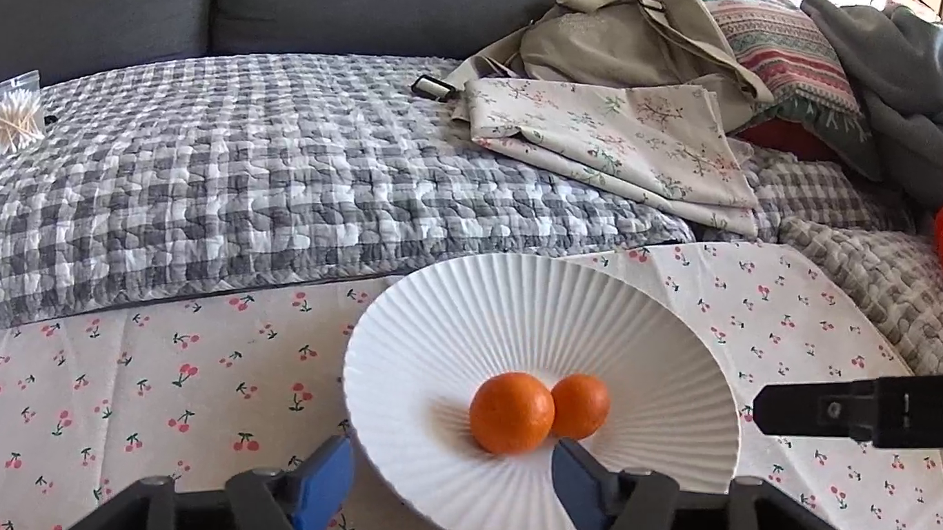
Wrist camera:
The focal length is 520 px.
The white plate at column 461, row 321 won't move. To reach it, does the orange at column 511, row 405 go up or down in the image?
Up.
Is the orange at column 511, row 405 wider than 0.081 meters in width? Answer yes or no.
No.
